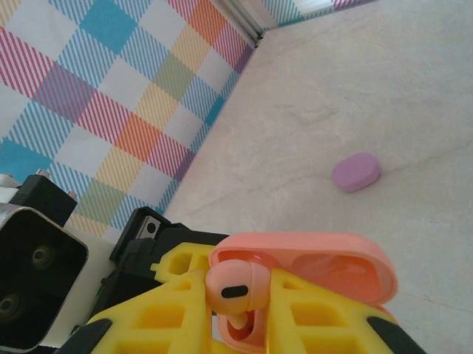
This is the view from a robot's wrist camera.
Identify the one closer to the camera: the lilac rounded pebble at column 357, row 171 or the salmon-orange earbud at column 233, row 285. Answer in a sentence. -> The salmon-orange earbud is the nearer one.
I'm curious how wide the lilac rounded pebble at column 357, row 171 is. (Unit: metres) Tell me briefly. -> Something like 0.058 m.
Estimate depth: the pale marble-look table at column 369, row 89. (Unit: metres) Tell me briefly. -> Approximately 0.445 m.
